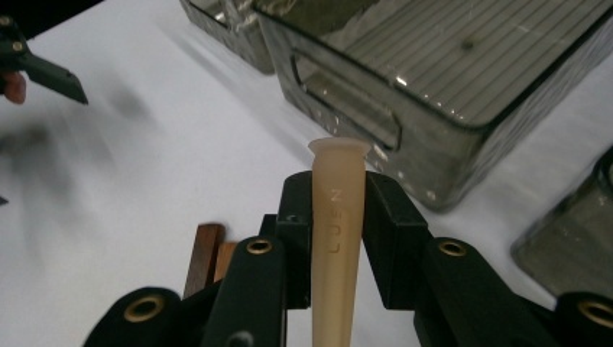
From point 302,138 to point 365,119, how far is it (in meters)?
0.06

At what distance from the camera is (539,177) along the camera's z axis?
17.4 cm

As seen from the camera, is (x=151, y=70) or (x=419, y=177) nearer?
(x=419, y=177)

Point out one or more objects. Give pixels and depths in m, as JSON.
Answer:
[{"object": "cream-handled spoon", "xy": [337, 239], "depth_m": 0.084}]

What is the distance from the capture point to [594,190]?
0.316 feet

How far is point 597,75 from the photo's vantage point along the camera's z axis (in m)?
0.20

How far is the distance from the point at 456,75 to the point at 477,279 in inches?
8.09

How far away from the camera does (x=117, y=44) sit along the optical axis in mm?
345

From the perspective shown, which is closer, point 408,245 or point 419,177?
point 408,245

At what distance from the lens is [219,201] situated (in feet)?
0.68

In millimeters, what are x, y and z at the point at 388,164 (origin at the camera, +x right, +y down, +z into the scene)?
(46, -5, 178)

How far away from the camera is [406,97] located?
0.13 metres

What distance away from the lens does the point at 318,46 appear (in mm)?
155

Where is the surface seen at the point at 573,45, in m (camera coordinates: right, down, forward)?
(0.109, -0.052, 0.128)

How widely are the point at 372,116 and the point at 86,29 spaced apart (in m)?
0.40

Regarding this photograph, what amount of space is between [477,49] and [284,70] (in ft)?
0.49

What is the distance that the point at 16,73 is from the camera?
8.52 inches

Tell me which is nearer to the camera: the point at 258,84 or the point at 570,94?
the point at 570,94
